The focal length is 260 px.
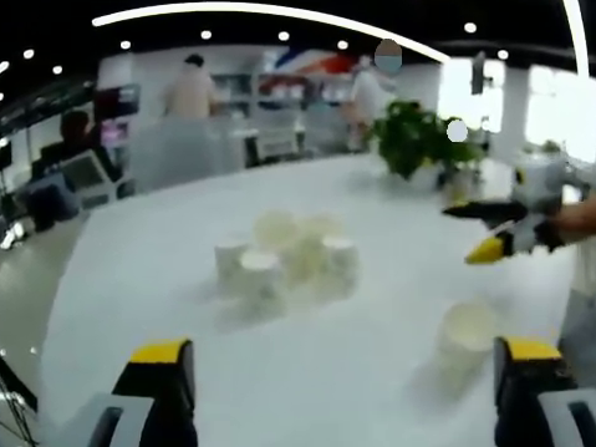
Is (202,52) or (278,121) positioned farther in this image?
(202,52)

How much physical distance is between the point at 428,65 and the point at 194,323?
672.0 centimetres

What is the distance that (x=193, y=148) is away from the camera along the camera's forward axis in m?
1.060

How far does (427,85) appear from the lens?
505.6 cm

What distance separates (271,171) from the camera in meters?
1.132

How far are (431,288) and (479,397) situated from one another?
0.694ft

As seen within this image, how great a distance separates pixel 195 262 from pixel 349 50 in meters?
6.504

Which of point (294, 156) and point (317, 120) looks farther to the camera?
point (317, 120)

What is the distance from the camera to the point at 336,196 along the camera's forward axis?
2.641 feet

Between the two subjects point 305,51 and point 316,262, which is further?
point 305,51

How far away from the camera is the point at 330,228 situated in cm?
42.1

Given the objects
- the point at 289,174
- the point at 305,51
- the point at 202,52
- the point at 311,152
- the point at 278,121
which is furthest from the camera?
the point at 305,51

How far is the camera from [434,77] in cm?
482.3

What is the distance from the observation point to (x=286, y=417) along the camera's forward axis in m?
0.216

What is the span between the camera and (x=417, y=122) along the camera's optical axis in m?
0.709

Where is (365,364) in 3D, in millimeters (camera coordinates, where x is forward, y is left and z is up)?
(271, -74, -165)

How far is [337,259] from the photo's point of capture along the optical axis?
36.0 centimetres

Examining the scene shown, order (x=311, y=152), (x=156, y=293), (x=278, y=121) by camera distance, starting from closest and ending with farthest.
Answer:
1. (x=156, y=293)
2. (x=311, y=152)
3. (x=278, y=121)

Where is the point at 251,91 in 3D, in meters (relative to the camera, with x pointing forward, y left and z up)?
(4.741, 0.982, 2.584)

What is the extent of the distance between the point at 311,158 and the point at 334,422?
6.598ft

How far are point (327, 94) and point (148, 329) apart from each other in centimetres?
597.9

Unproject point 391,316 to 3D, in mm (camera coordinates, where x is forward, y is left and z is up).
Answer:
(338, -128, -131)

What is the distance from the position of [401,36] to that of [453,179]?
4758 millimetres
